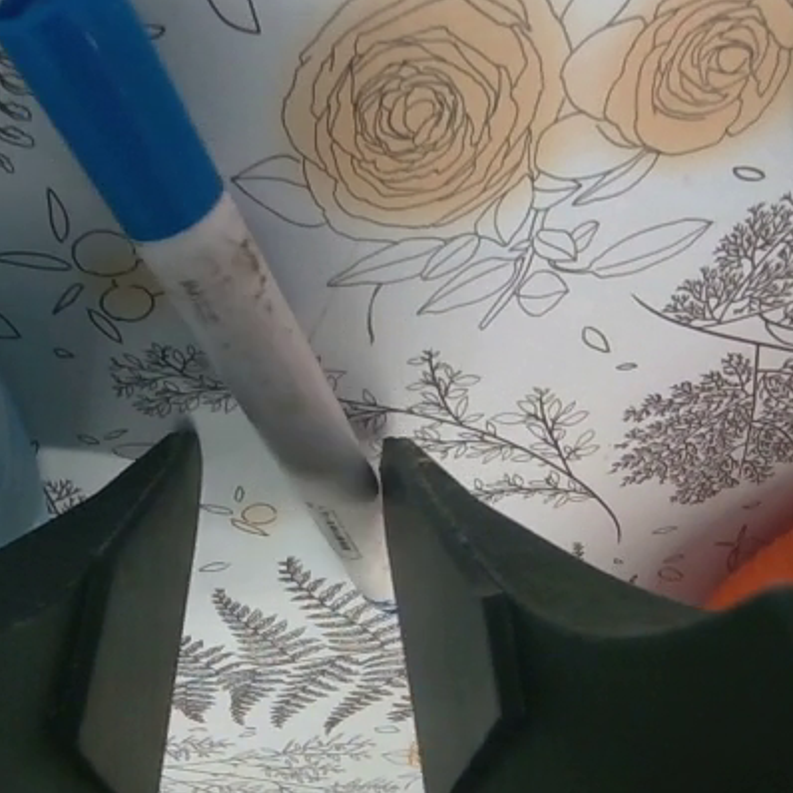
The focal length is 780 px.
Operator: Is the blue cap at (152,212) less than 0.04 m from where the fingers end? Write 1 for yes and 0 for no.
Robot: 0
